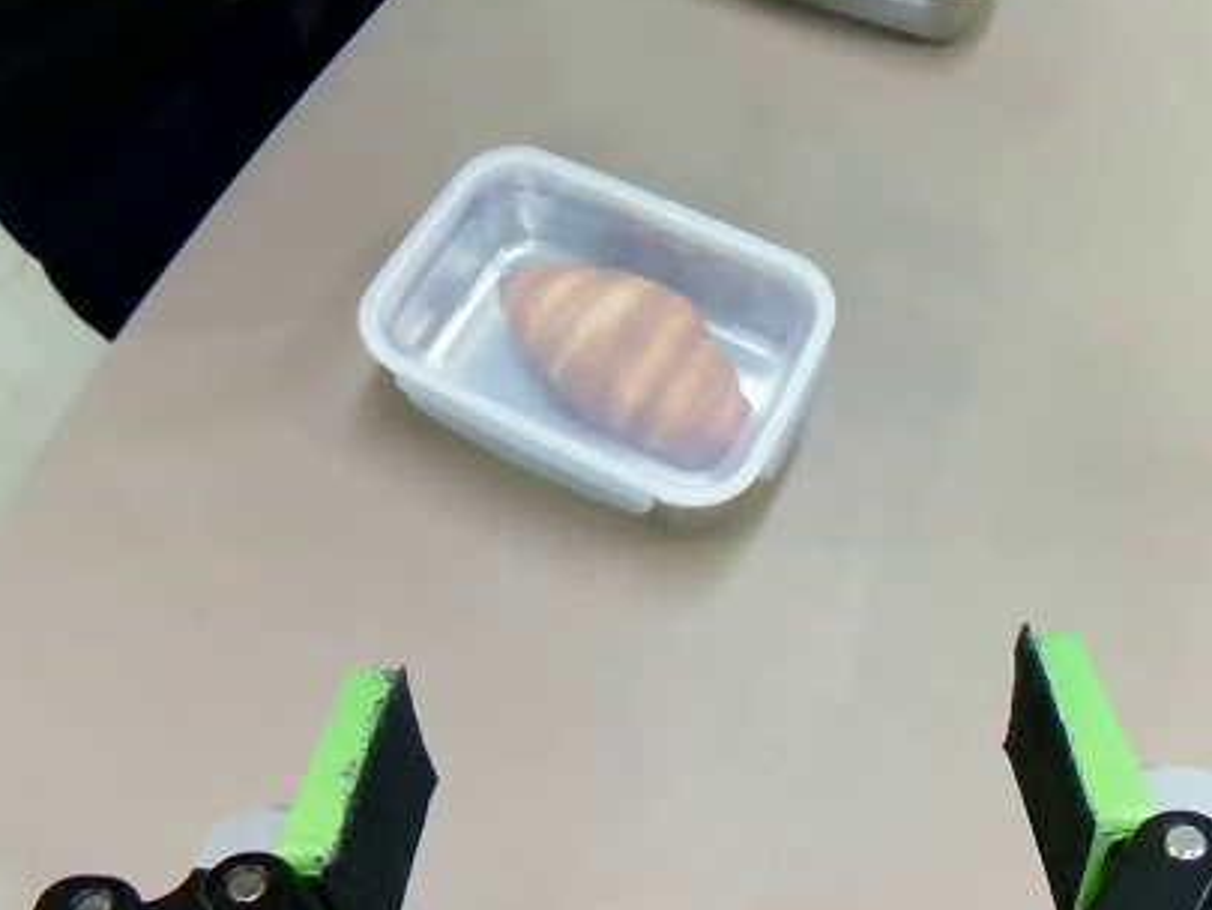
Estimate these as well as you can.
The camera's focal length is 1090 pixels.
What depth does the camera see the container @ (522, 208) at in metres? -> 0.534 metres.
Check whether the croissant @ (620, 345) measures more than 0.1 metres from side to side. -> No.
